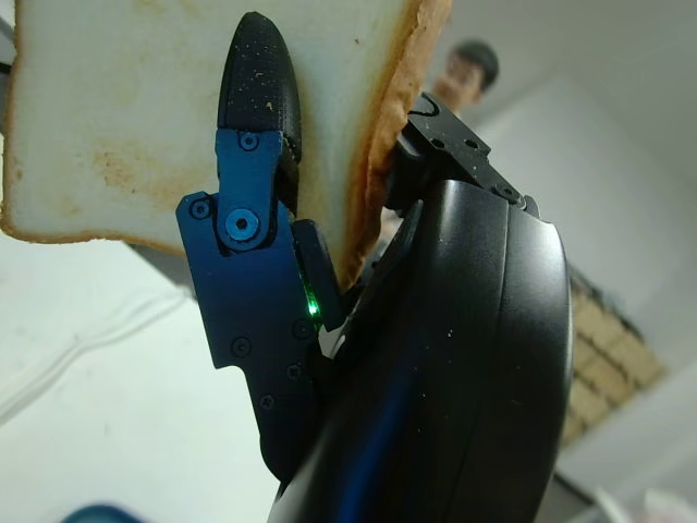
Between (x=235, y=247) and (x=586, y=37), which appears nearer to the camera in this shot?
(x=235, y=247)

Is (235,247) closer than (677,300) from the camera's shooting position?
Yes

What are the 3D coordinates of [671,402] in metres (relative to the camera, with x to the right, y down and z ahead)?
(2.887, 1.265, 2.714)

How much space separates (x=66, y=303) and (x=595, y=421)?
3.858 m

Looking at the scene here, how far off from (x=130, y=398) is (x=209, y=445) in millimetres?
103

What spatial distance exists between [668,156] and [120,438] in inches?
150.86

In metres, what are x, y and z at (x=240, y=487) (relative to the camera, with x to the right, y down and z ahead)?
(-0.106, 0.254, 0.356)

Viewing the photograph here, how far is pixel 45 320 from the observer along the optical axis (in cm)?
36.8

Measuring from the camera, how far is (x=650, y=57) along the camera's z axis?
2296 mm

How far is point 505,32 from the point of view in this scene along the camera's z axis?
2635 mm

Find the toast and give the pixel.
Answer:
[131,120]

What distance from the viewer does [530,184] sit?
2886 millimetres

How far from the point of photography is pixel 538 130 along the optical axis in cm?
280.3

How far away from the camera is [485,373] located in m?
0.053

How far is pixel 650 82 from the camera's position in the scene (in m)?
2.379

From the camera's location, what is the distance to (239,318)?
0.069 m

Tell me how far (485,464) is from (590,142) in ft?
11.703
